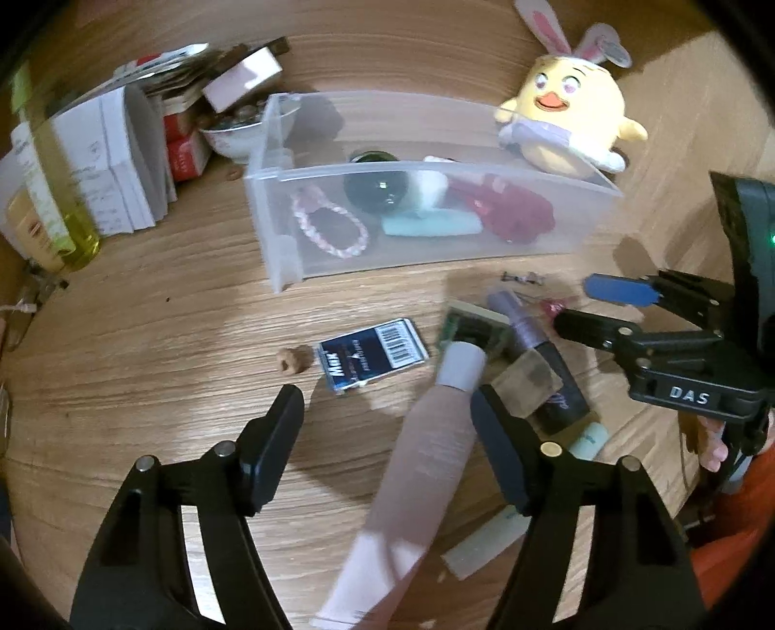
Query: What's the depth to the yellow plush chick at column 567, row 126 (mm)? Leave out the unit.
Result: 241
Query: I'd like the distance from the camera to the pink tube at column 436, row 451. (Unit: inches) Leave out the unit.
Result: 4.4
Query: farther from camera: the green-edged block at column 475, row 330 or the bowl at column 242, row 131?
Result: bowl
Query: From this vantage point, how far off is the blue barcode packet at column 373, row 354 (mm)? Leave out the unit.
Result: 143
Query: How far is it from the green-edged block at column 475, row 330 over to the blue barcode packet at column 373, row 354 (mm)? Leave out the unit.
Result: 52
